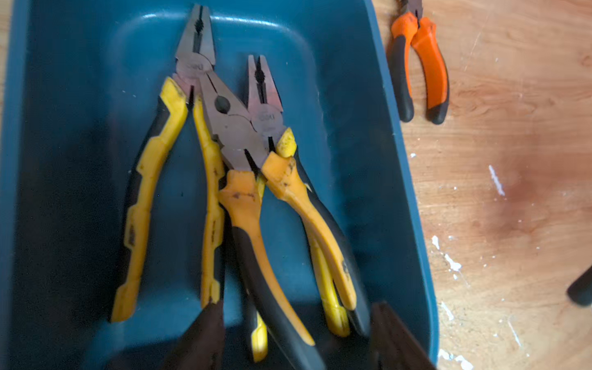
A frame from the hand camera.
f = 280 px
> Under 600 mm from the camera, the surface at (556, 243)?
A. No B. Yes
B
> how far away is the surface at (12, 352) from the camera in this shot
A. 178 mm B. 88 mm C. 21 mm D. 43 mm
B
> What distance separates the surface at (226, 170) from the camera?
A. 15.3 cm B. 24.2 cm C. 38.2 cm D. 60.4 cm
A
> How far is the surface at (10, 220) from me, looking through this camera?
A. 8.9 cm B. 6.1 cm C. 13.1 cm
A
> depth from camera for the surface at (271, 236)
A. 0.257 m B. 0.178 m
B
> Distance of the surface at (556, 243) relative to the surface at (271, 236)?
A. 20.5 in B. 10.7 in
B
